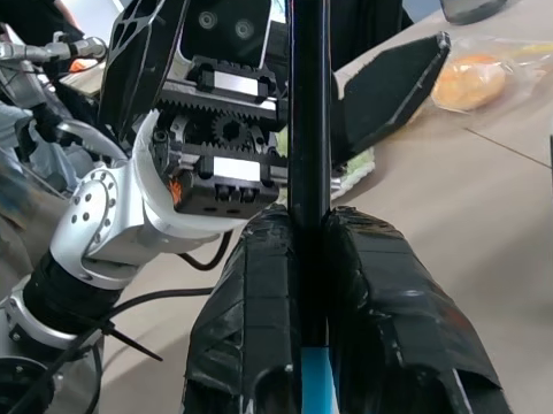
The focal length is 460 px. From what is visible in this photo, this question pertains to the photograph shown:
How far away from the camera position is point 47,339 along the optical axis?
0.304 meters

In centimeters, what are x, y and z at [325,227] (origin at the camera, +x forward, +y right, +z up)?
(8.8, 0.9, -0.4)

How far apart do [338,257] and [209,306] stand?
2.3 cm

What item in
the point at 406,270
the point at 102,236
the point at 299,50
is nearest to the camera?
the point at 406,270

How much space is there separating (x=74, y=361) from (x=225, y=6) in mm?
278

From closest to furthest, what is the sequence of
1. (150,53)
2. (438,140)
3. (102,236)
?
(150,53), (102,236), (438,140)

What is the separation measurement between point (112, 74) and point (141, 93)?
0.056ft

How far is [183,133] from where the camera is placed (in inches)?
6.44

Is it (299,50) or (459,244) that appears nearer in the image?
(299,50)

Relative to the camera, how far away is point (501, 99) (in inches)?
18.57

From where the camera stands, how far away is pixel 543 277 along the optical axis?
0.948 ft

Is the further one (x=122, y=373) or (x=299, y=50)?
(x=122, y=373)

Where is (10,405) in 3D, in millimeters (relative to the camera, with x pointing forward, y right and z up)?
(296, -177, -132)

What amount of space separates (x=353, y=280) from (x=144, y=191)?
0.459 ft

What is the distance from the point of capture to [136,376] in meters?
0.376

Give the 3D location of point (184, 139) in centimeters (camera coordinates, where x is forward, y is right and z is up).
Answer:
(16.3, -3.4, 2.5)

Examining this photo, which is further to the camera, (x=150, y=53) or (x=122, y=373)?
(x=122, y=373)

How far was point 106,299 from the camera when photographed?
0.305m

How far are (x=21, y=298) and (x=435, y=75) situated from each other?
0.298m

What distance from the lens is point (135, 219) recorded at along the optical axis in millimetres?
249

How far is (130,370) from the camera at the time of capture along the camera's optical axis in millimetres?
385

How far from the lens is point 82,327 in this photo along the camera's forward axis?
31.0 centimetres
